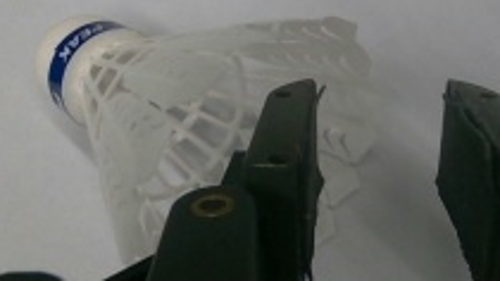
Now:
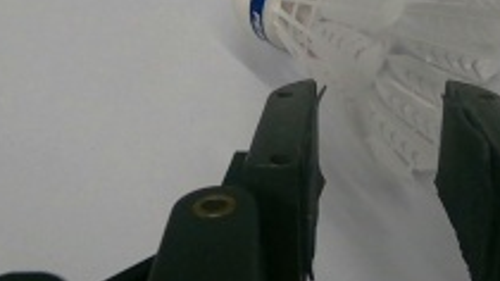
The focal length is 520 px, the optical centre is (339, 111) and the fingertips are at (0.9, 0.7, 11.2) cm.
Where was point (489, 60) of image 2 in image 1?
[358, 135]
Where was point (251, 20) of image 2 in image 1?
[50, 90]
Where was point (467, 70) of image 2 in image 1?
[334, 146]
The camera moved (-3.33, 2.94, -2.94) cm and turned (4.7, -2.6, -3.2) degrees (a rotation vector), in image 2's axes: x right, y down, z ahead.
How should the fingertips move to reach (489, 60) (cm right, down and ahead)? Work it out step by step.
Same point in image 1: (358, 135)
Lens distortion: small
With the camera's turn undone = (358, 135) rotated by (-4.7, 2.6, 3.2) degrees = (379, 180)
Disparity in y = 180 - 60 = 120 px
Pixels from centre = 180 - 111 = 69 px
Depth = (focal length · move down - pixels from centre · move ahead) / disparity = (520 · 2.94 - 69 · (-2.94)) / 120 = (1528.8 - (-202.86)) / 120 = 1731.66 / 120 = 14.4 cm
Right of the camera = (x - centre x) · depth / focal length = (489 - 339) · 14.4 / 520 = 4.2 cm
Down from the camera = (y - centre y) · depth / focal length = (60 - 111) · 14.4 / 520 = -1.4 cm
Offset = (right, down, depth) - fingertips = (4.2, -1.4, 14.4) - (0.9, 0.7, 11.2) = (3.3, -2.1, 3.2) cm
Between the fingers? no
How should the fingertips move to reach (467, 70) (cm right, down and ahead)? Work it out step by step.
Same point in image 1: (334, 146)
Lens distortion: small
With the camera's turn undone = (334, 146) rotated by (-4.7, 2.6, 3.2) degrees = (355, 190)
Disparity in y = 190 - 70 = 120 px
Pixels from centre = 190 - 111 = 79 px
Depth = (focal length · move down - pixels from centre · move ahead) / disparity = (520 · 2.94 - 79 · (-2.94)) / 120 = (1528.8 - (-232.26)) / 120 = 1761.06 / 120 = 14.7 cm
Right of the camera = (x - centre x) · depth / focal length = (467 - 339) · 14.7 / 520 = 3.6 cm
Down from the camera = (y - centre y) · depth / focal length = (70 - 111) · 14.7 / 520 = -1.2 cm
Offset = (right, down, depth) - fingertips = (3.6, -1.2, 14.7) - (0.9, 0.7, 11.2) = (2.7, -1.9, 3.5) cm
Between the fingers? no
